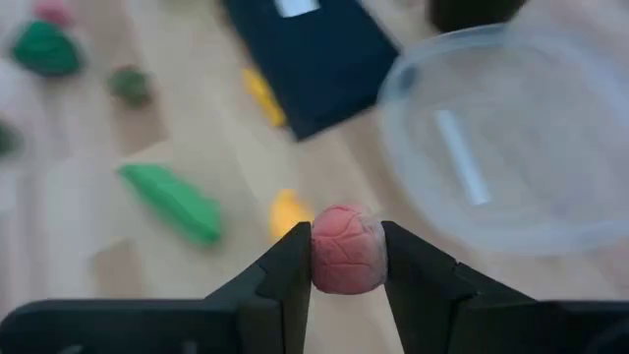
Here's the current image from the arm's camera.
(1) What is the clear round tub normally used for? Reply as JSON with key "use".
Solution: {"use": "holding or storing things"}
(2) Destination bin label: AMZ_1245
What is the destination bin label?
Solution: The destination bin label is AMZ_1245.
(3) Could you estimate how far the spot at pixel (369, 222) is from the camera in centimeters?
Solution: 9.7
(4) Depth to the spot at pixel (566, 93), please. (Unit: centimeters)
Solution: 28.3
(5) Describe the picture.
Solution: A black gripper holds a small pinkish-red ball-like object above a light wooden surface with a clear tub, a dark flat item and blurry green and yellow objects.
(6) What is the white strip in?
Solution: The white strip is in the clear round tub.
